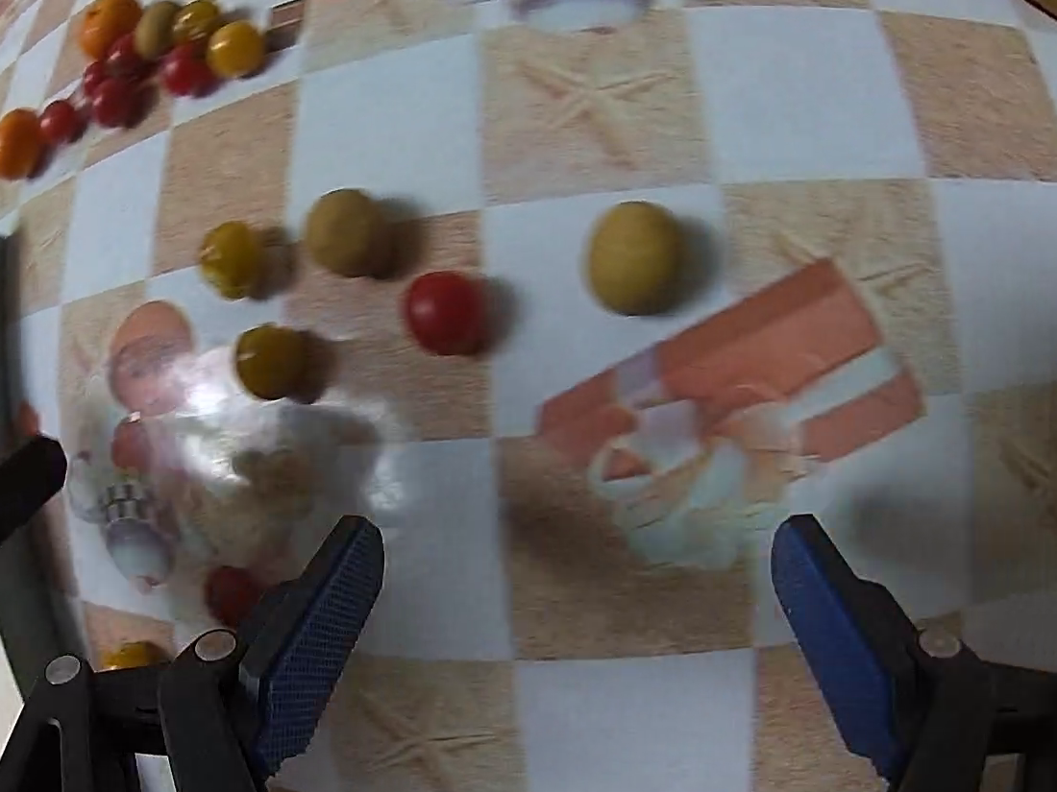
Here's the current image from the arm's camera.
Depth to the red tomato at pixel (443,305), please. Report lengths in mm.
The depth is 142 millimeters.
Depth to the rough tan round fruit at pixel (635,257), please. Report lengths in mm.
The depth is 133 millimeters.
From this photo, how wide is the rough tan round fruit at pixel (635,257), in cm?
Close to 2.2 centimeters.
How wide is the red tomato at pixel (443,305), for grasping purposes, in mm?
20 millimeters or so.
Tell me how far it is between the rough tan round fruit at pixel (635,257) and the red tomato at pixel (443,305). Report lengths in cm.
Approximately 4.8 centimeters.
